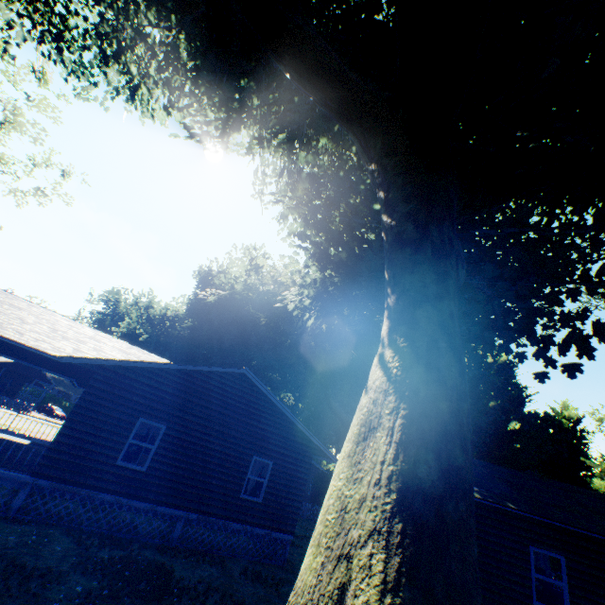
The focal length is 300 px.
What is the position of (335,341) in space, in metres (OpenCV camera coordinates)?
(2.81, 3.38, 26.03)

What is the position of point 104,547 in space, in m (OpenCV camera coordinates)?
(-5.84, 7.24, 8.92)

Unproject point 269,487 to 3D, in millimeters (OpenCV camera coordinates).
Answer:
(-1432, 8114, 13281)

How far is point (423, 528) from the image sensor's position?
4578 millimetres

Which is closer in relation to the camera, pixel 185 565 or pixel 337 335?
pixel 185 565

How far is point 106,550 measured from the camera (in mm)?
8828

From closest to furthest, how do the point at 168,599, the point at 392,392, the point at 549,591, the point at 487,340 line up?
the point at 392,392 → the point at 168,599 → the point at 487,340 → the point at 549,591

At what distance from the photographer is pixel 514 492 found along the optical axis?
11.9m

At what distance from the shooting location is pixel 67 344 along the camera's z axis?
1141 centimetres

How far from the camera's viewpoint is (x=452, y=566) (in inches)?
184

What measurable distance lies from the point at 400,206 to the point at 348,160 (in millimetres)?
7930

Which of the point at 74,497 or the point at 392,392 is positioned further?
the point at 74,497

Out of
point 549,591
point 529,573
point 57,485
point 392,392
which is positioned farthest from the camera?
point 549,591

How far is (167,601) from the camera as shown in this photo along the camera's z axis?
7238mm

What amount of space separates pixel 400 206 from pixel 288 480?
12.5 metres

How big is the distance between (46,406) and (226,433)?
181 ft

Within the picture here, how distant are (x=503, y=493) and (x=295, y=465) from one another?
8.43 meters

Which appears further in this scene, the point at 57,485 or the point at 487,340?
the point at 487,340

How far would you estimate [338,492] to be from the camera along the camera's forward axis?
597 cm

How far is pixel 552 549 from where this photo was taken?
1055cm

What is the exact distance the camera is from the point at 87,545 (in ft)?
28.7

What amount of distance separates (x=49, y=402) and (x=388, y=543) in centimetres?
7468

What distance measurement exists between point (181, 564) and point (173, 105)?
1847 cm
